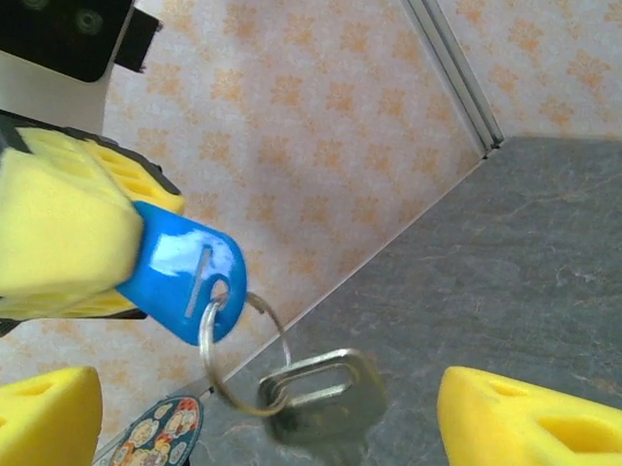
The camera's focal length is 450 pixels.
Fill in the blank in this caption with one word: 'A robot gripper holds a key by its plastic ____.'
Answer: Tag
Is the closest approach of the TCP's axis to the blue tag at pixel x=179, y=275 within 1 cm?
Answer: nope
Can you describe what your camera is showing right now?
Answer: A yellow gripper is holding a metal key on a ring by a blue plastic piece, above a dark grey veined surface next to a wall with an orange floral pattern.
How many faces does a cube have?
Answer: A cube has six faces.
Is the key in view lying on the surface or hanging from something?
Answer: Hanging from a metal ring
